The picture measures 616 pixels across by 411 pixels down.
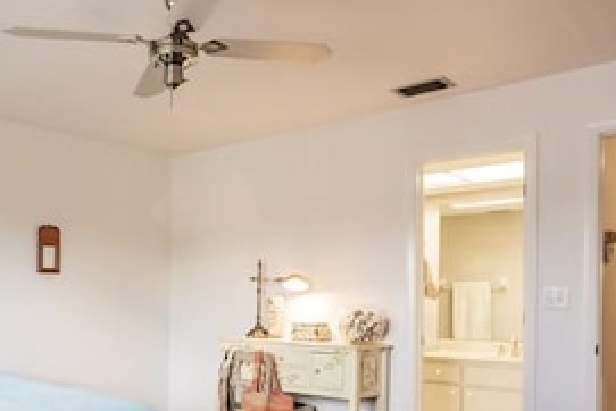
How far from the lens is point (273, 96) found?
4.27m

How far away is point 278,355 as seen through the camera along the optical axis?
461 cm

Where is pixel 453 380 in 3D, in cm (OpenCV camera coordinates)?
(109, 137, 544)

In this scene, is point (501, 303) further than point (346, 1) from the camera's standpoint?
Yes

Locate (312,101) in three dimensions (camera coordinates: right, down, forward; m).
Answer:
(-0.01, -0.63, 4.40)

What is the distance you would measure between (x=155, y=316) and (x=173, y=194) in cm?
108

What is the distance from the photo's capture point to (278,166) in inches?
206

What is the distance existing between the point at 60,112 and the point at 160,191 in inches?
59.1

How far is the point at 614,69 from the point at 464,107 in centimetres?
78

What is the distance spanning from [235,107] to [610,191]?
2.42 metres

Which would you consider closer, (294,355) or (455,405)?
(294,355)

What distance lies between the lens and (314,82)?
13.3 feet

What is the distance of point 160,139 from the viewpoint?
5255 millimetres

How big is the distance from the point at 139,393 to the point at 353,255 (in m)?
2.11

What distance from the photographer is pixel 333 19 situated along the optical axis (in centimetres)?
318

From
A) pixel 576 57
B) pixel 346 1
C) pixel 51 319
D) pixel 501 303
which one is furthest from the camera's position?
pixel 501 303

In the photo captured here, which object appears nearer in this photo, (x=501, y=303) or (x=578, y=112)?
(x=578, y=112)

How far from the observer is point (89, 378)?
4.88 m

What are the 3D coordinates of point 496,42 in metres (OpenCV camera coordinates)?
(0.85, -0.75, 3.62)

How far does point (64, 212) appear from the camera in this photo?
4866 mm

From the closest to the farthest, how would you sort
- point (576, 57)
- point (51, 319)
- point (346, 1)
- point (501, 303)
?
point (346, 1)
point (576, 57)
point (51, 319)
point (501, 303)

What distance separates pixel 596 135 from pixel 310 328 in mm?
2042

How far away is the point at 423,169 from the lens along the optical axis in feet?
15.2
